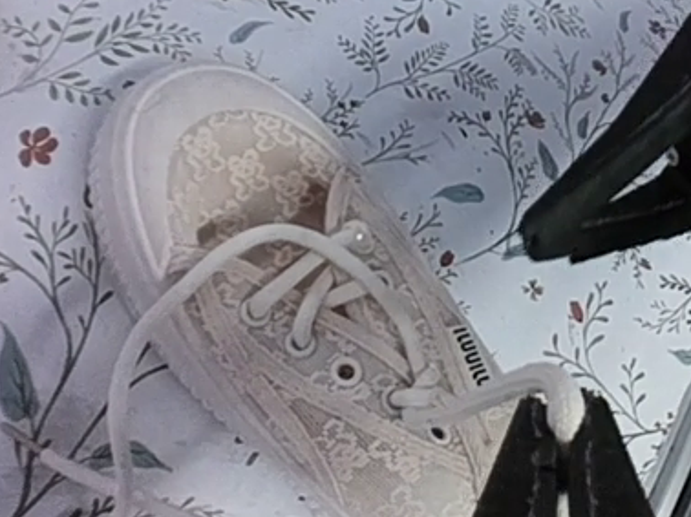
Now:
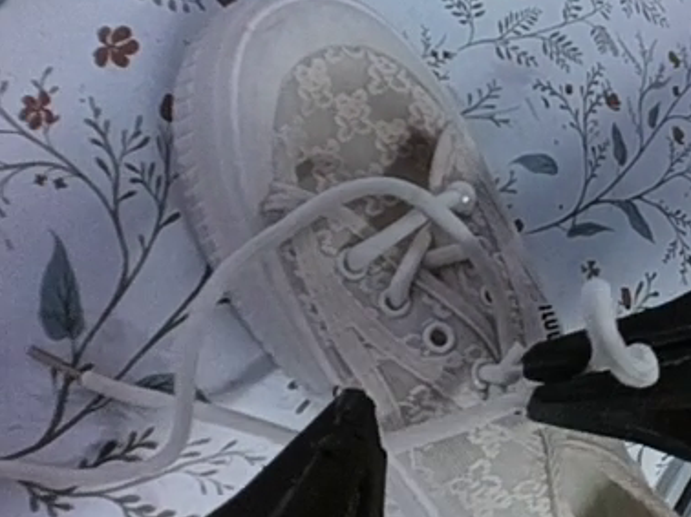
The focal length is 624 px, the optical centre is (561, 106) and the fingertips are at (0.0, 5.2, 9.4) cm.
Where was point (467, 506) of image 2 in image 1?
out of view
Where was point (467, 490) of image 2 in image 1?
out of view
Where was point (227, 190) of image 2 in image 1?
[136, 260]
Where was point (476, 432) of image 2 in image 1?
[393, 459]
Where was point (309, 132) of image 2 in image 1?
[206, 196]
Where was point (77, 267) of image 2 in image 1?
[27, 352]
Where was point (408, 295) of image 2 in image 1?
[311, 334]
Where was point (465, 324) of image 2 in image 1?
[371, 355]
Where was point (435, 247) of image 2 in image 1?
[337, 286]
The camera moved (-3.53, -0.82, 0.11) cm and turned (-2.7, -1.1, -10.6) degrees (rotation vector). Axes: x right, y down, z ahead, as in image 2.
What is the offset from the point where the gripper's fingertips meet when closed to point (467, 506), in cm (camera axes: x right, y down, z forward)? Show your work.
Same point in image 1: out of view, so can't triangulate
Depth ≈ 14.0 cm
Right of the camera ≈ -2.5 cm
Down from the camera ≈ 10.6 cm
Offset = (right, down, depth) - fingertips = (-2.5, 10.6, 14.0) - (0.0, 5.2, 9.4) = (-2.5, 5.4, 4.6) cm
Between the fingers? no
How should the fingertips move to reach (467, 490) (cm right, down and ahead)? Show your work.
Same point in image 1: out of view, so can't triangulate
Depth ≈ 14.0 cm
Right of the camera ≈ -2.4 cm
Down from the camera ≈ 10.0 cm
Offset = (right, down, depth) - fingertips = (-2.4, 10.0, 14.0) - (0.0, 5.2, 9.4) = (-2.4, 4.8, 4.6) cm
Between the fingers? no
